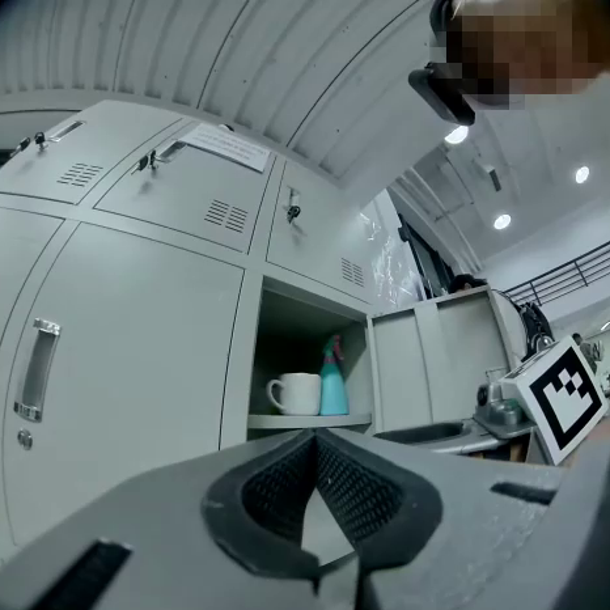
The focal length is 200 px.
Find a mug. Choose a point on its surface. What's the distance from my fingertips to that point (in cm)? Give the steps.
Where the fingertips would meet: at (322, 424), depth: about 11.0 cm
Mug: at (300, 388), depth: about 40.7 cm
Ahead = object depth - fingertip depth = 40.7 - 11.0 = 29.7 cm
Right of the fingertips: about -2.5 cm
Down from the fingertips: about 6.1 cm
Straight-line distance = sqrt(ahead^2 + right^2 + down^2) = sqrt(29.7^2 + (-2.5)^2 + 6.1^2) = 30.4 cm
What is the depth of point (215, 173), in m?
0.315
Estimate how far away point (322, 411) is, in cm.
43.9
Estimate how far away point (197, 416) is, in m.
0.194
